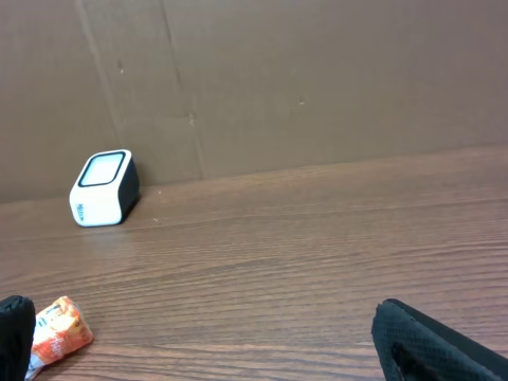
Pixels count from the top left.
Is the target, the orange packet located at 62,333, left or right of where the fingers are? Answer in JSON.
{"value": "left"}

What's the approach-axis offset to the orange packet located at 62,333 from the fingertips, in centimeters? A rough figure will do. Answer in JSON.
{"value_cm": 16}

